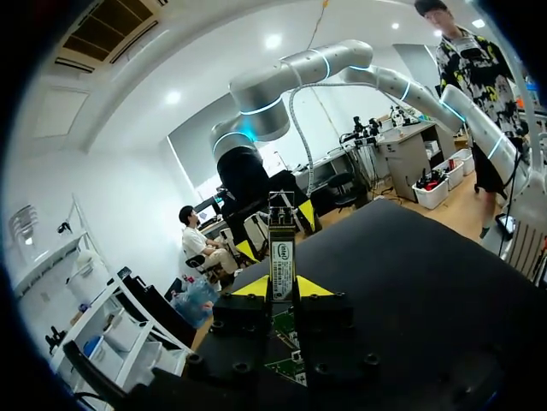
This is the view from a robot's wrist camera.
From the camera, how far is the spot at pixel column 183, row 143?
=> Roughly 2.81 m.
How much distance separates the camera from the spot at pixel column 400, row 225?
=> Somewhere near 0.45 m.
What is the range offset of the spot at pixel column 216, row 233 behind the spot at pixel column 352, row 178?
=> Estimated 0.72 m.
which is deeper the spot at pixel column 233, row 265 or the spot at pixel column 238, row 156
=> It would be the spot at pixel column 233, row 265.
